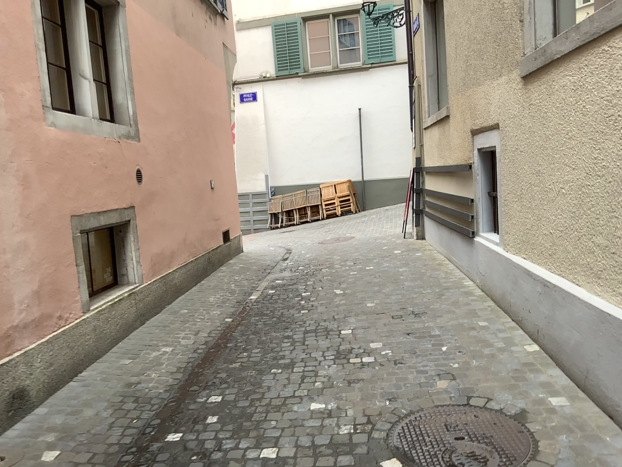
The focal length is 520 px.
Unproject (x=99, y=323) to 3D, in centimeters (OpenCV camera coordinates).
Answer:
(-172, 75, 432)

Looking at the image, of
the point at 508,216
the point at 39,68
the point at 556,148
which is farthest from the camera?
the point at 508,216

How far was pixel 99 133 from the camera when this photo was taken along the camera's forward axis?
4551 millimetres

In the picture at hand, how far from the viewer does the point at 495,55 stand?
4.37 metres

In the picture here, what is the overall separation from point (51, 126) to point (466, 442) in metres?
3.47

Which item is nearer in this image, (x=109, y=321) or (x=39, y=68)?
(x=39, y=68)

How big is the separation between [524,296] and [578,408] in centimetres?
121

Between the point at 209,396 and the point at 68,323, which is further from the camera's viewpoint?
the point at 68,323

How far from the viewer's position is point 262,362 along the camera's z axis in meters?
4.05

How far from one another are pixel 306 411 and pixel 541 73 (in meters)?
2.70

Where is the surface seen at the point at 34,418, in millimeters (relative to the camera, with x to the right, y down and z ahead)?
(-1712, 1162, 3260)

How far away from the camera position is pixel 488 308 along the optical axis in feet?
15.5

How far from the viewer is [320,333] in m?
4.61

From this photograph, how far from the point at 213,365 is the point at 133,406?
78cm

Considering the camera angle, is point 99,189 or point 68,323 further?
point 99,189

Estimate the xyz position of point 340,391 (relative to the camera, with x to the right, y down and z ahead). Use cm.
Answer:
(22, 103, 337)

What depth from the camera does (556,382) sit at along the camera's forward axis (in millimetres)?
3139

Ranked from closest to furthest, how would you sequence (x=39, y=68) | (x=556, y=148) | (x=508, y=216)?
(x=556, y=148) < (x=39, y=68) < (x=508, y=216)

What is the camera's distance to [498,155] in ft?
15.0

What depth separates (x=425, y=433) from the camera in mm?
2758

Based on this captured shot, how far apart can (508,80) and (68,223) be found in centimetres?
358

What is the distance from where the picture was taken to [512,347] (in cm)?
375

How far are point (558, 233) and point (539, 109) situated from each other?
2.88 ft
